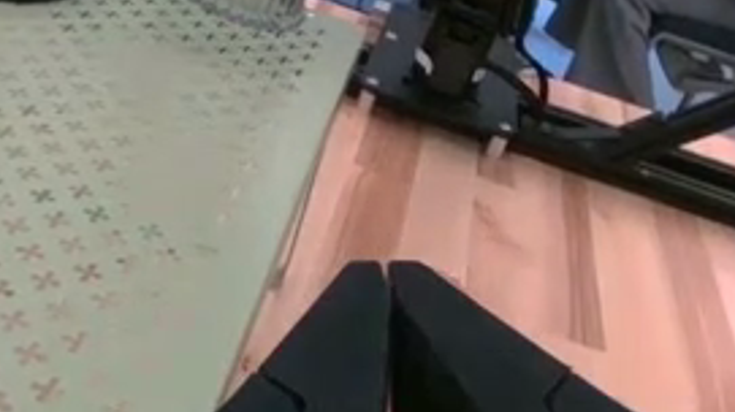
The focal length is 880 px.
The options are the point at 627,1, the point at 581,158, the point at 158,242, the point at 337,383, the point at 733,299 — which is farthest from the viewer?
the point at 627,1

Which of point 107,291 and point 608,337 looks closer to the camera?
point 107,291

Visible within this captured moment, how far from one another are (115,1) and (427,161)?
0.339 metres

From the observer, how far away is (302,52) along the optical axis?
1.239 ft

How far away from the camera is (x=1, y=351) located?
19.4 cm

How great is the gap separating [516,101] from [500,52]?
0.053m

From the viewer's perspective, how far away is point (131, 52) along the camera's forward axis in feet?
1.090

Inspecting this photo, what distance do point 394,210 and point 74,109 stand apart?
12.88 inches

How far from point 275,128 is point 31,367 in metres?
0.145

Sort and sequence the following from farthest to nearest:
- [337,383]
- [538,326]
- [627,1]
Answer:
[627,1] > [538,326] > [337,383]

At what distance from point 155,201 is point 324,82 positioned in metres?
0.118

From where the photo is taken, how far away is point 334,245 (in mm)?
538

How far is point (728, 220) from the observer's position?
722 mm

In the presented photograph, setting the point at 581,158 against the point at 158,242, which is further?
the point at 581,158

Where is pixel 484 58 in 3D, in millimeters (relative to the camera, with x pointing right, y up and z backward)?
(90, 116, -690)

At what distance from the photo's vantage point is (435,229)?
58.7 cm

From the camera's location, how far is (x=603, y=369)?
1.690 feet

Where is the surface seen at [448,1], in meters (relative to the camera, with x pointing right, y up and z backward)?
(0.060, 0.153, -0.651)

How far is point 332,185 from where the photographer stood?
59.4 cm

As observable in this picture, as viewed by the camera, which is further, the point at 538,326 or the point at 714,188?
the point at 714,188

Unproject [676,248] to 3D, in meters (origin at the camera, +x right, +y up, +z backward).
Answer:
(0.227, -0.030, -0.665)

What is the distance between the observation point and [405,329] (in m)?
0.089

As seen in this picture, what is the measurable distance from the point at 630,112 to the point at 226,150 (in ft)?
2.106
